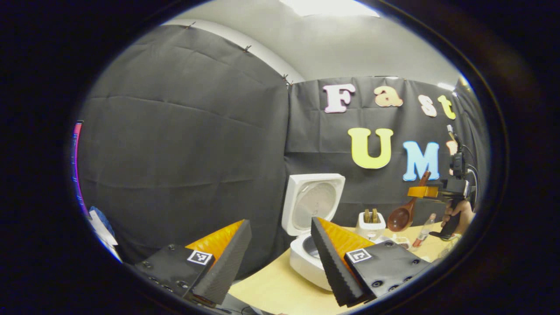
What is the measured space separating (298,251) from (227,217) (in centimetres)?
52.9

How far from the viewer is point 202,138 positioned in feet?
2.067

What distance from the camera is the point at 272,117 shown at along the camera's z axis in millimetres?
1150

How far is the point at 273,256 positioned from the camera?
1.089m

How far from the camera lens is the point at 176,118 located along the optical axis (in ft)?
1.612

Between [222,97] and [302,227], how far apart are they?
0.867m

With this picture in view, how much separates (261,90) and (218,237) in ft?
3.855

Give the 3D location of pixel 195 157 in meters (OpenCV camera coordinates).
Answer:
(-0.411, -0.007, 0.598)

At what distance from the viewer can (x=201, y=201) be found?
614 millimetres

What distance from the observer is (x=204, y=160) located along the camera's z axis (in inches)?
25.40

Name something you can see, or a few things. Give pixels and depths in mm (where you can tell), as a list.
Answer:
- white rice cooker [306, 258]: 342 mm
- white chopstick holder [371, 225]: 493 mm
- brown wooden spoon [400, 216]

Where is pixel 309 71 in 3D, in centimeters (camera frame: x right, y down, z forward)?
(71.3, -241.9, 271.0)

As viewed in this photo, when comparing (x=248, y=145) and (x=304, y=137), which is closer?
(x=248, y=145)

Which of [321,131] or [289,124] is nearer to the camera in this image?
[321,131]

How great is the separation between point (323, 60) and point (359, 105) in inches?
87.32

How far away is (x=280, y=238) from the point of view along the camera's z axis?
115.6 cm

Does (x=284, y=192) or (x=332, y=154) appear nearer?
(x=332, y=154)

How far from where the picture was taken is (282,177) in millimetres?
1247
